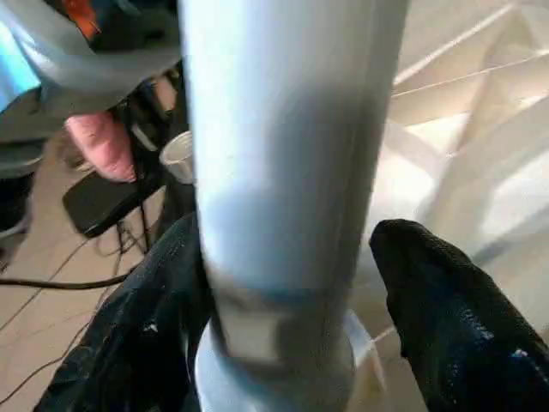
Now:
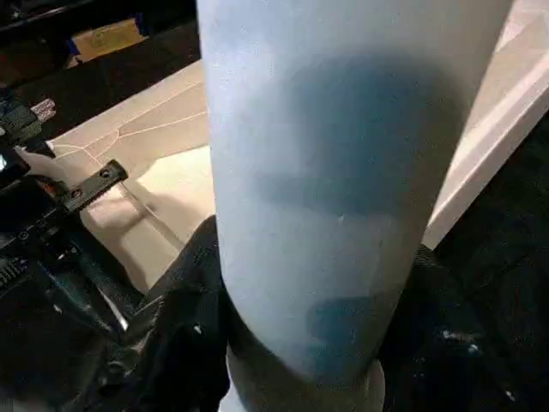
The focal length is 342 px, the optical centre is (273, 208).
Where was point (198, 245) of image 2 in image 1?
on the gripper
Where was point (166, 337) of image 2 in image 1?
on the gripper
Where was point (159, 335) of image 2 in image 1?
on the gripper
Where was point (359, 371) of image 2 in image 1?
on the gripper
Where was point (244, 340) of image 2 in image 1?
on the gripper
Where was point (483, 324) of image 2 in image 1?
on the gripper
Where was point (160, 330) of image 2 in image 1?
on the gripper
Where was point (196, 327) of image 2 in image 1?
on the gripper
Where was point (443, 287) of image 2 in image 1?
on the gripper
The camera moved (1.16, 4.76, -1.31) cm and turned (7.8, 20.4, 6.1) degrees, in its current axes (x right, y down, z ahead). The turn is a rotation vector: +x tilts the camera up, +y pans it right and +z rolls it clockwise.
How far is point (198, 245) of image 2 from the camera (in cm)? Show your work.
Same point in image 1: it moves with the camera, so can't triangulate
Depth by eye ~ 8.0 cm
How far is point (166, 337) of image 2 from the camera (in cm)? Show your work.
Same point in image 1: it moves with the camera, so can't triangulate
Depth by eye ~ 6.0 cm
